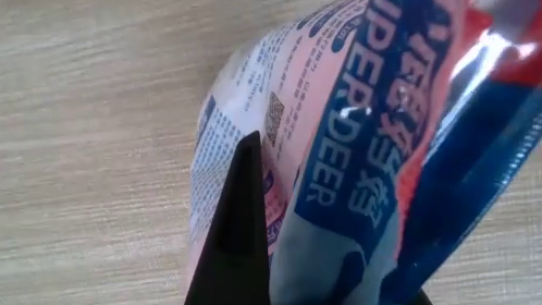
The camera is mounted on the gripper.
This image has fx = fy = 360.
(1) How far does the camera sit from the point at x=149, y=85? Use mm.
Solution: I'd estimate 207 mm.
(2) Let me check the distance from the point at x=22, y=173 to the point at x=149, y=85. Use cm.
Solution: roughly 10.6 cm
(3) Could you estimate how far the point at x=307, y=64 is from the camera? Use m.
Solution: Maybe 0.090 m.
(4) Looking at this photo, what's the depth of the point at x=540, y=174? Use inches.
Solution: Its depth is about 8.2 in.
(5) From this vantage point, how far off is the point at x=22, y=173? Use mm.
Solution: About 221 mm from the camera.
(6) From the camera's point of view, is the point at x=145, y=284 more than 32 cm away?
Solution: no
